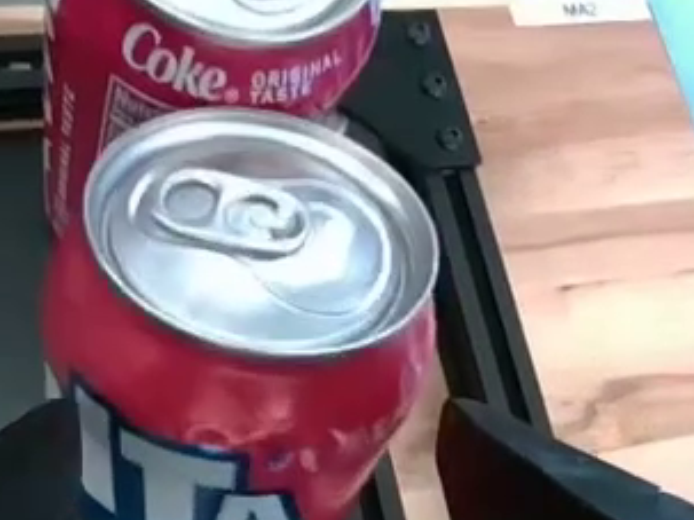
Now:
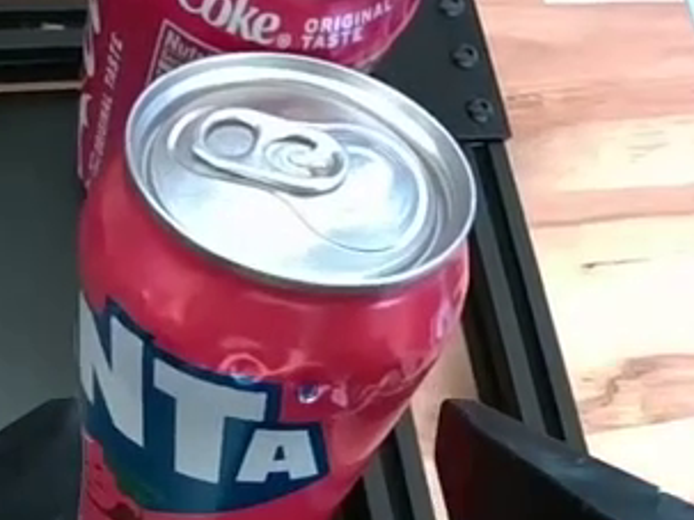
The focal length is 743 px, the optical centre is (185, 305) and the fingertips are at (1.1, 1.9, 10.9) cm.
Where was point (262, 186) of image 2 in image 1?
[223, 250]
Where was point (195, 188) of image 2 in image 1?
[156, 256]
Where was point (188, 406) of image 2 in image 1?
[157, 475]
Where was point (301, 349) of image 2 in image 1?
[267, 418]
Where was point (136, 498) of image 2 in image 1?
out of view
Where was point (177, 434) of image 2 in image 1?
[147, 502]
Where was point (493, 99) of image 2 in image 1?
[463, 126]
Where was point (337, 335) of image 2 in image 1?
[303, 403]
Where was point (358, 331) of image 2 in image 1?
[324, 398]
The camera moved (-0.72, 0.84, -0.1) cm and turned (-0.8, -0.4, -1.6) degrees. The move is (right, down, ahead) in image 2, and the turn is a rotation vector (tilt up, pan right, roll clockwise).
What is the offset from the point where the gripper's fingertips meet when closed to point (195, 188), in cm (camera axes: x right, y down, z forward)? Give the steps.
Match in image 1: (156, 256)
Lens distortion: small
With the camera's turn undone = (156, 256) rotated by (0.8, 0.4, 1.6) degrees = (163, 245)
Parallax in y = 245 − 188 = 57 px
Pixels from centre = 245 − 305 = -60 px
Depth = (focal length × move down − pixels from centre × move ahead) ÷ parallax = (743 × 0.84 − (-60) × (-0.1)) ÷ 57 = (624.12 − 6) ÷ 57 = 618.12 ÷ 57 = 10.8 cm
Right of the camera = (x − centre x) × depth ÷ focal length = (195 − 185) × 10.8 ÷ 743 = 0.1 cm
Down from the camera = (y − centre y) × depth ÷ focal length = (188 − 305) × 10.8 ÷ 743 = -1.7 cm
From the fingertips = (right, down, depth) − fingertips = (0.1, -1.7, 10.8) − (1.1, 1.9, 10.9) = (-1.0, -3.6, -0.1) cm
Between the fingers? no
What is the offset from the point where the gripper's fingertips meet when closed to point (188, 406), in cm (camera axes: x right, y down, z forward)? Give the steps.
Match in image 1: (157, 475)
Lens distortion: small
With the camera's turn undone = (157, 475) rotated by (0.8, 0.4, 1.6) degrees = (158, 463)
Parallax in y = 463 − 406 = 57 px
Pixels from centre = 463 − 305 = 158 px
Depth = (focal length × move down − pixels from centre × move ahead) ÷ parallax = (743 × 0.84 − 158 × (-0.1)) ÷ 57 = (624.12 − (-15.8)) ÷ 57 = 639.92 ÷ 57 = 11.2 cm
Right of the camera = (x − centre x) × depth ÷ focal length = (188 − 185) × 11.2 ÷ 743 = 0.0 cm
Down from the camera = (y − centre y) × depth ÷ focal length = (406 − 305) × 11.2 ÷ 743 = 1.5 cm
From the fingertips = (right, down, depth) − fingertips = (0.0, 1.5, 11.2) − (1.1, 1.9, 10.9) = (-1.1, -0.4, 0.3) cm
Between the fingers? yes
